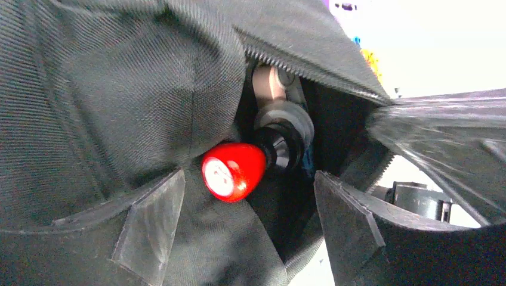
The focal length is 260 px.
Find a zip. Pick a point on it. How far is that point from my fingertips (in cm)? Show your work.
Where the fingertips would meet: at (247, 175), depth ≈ 14.9 cm
Zip: at (259, 50), depth ≈ 9.2 cm
Forward = object depth - fingertip depth = 9.2 - 14.9 = -5.7 cm
Right of the fingertips ≈ 0.5 cm
Down from the fingertips ≈ -5.2 cm
Distance = √(forward² + right² + down²) = √((-5.7)² + 0.5² + (-5.2)²) = 7.7 cm
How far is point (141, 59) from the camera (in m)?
0.089
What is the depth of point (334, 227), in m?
0.113
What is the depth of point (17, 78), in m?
0.074
